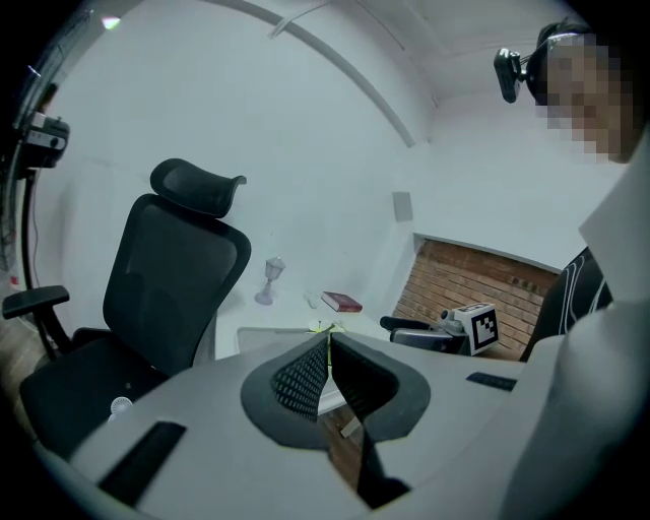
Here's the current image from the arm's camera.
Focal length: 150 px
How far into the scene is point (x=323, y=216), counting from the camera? 77.8cm
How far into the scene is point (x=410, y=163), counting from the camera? 100.3cm
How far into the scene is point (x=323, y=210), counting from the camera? 76.9cm
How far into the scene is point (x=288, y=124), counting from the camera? 55.4cm
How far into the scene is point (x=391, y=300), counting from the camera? 108.5cm
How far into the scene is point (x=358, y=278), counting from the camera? 103.2cm
